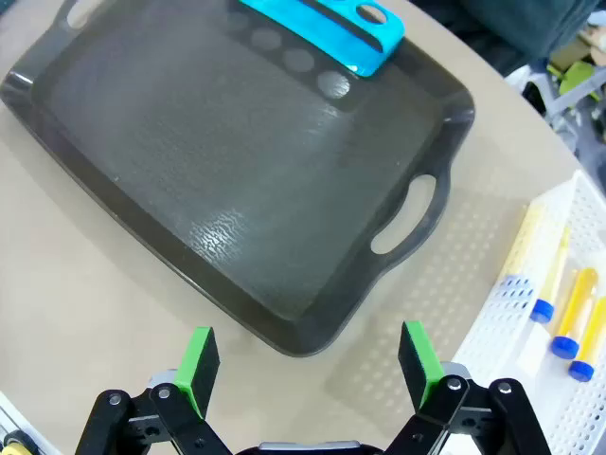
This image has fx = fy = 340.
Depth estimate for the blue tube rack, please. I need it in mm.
roughly 269 mm
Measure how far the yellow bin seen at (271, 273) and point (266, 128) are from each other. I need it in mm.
This photo doesn't show any yellow bin.
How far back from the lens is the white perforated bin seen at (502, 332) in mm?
roughly 231 mm
